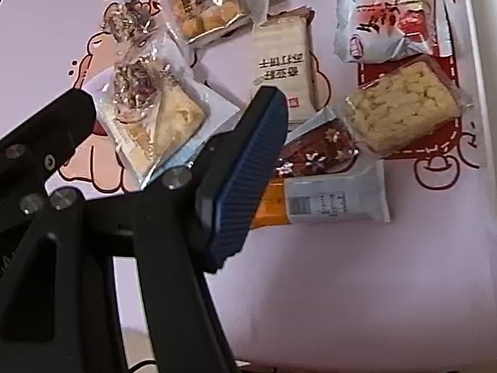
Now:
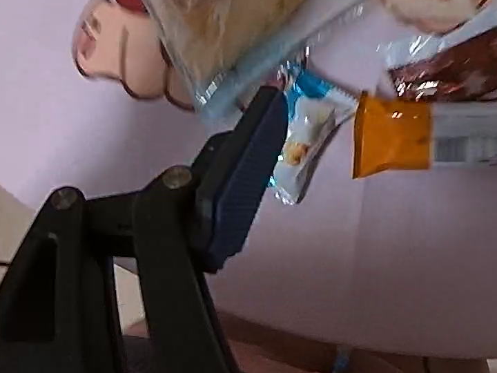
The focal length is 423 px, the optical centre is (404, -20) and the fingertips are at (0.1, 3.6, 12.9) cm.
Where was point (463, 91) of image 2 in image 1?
[310, 168]
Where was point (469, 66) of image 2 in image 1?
[310, 150]
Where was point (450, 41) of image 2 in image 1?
[295, 134]
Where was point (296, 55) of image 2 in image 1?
[201, 153]
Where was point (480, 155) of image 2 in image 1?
[320, 209]
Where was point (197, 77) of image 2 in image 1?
[139, 172]
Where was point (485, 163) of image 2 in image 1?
[326, 214]
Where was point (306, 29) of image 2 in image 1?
[205, 136]
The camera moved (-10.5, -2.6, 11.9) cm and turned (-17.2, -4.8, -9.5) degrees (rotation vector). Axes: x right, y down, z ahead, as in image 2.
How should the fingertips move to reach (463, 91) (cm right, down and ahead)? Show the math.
Match in image 1: (310, 168)
Lens distortion: too large to triangulate
Estimated depth ≈ 25.3 cm
Right of the camera ≈ 3.6 cm
Down from the camera ≈ 6.8 cm
From the fingertips = (right, down, depth) - fingertips = (3.6, 6.8, 25.3) - (0.1, 3.6, 12.9) = (3.5, 3.2, 12.4) cm
Between the fingers? no
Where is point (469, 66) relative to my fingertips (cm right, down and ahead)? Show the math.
Match in image 1: (310, 150)
Lens distortion: too large to triangulate
Estimated depth ≈ 25.4 cm
Right of the camera ≈ 4.0 cm
Down from the camera ≈ 5.3 cm
From the fingertips = (right, down, depth) - fingertips = (4.0, 5.3, 25.4) - (0.1, 3.6, 12.9) = (3.9, 1.7, 12.5) cm
Between the fingers? no
